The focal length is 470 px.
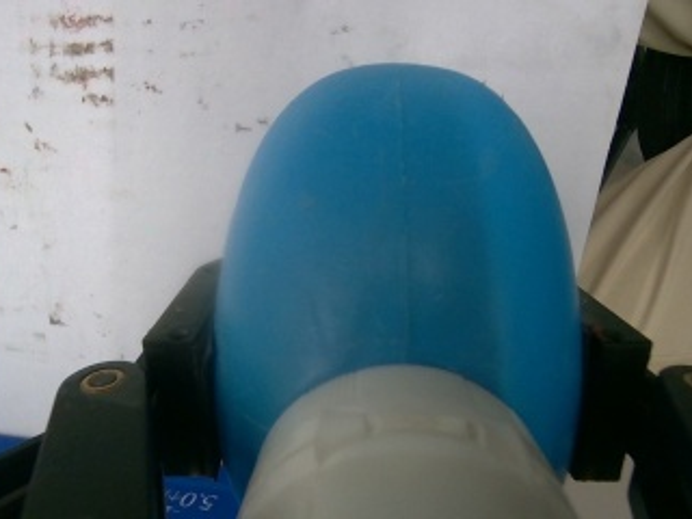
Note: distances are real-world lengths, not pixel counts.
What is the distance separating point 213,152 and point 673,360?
34.6 cm

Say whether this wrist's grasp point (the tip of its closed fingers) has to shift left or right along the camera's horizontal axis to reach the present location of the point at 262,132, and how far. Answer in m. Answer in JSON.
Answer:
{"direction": "left", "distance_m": 0.044}

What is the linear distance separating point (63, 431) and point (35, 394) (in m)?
0.24

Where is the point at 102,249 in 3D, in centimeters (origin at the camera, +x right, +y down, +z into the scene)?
(-12.2, -0.5, 22.9)

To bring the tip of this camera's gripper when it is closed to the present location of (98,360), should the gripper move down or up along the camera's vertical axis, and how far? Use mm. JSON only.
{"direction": "down", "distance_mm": 47}

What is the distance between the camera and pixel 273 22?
199 millimetres

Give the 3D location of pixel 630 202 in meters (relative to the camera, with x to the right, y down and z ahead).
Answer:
(0.219, -0.044, 0.369)

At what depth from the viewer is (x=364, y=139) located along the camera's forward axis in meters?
0.08

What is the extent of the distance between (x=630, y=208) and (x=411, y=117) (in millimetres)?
351

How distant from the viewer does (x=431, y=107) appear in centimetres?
8.4

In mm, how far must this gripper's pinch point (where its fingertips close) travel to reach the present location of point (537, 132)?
137

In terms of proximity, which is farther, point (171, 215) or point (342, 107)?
point (171, 215)

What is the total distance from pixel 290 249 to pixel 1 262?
23.1 cm

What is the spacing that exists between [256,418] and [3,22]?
0.23 m

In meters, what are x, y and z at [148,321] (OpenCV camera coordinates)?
(-0.103, 0.032, 0.239)

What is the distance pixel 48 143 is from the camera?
0.22 m

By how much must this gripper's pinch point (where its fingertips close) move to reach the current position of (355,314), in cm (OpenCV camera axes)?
(-0.4, 0.2, -4.0)

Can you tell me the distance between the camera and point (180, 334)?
7.7cm

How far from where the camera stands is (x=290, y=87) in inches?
8.12

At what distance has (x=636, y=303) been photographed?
13.61 inches

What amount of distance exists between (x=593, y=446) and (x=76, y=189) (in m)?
0.23

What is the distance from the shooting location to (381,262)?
0.242 feet

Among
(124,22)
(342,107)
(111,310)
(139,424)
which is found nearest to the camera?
(139,424)

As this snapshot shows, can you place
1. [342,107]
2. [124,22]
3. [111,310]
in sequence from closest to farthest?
[342,107] → [124,22] → [111,310]

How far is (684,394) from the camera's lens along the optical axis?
0.07m
